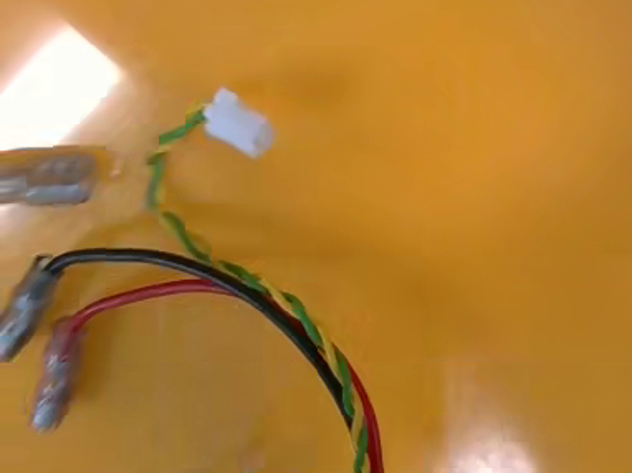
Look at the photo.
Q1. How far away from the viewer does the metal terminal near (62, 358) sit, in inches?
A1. Somewhere near 4.4 inches.

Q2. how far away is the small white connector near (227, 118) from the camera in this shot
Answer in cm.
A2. The small white connector near (227, 118) sits about 9.3 centimetres away.

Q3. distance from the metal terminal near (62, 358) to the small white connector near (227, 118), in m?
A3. Roughly 0.053 metres.

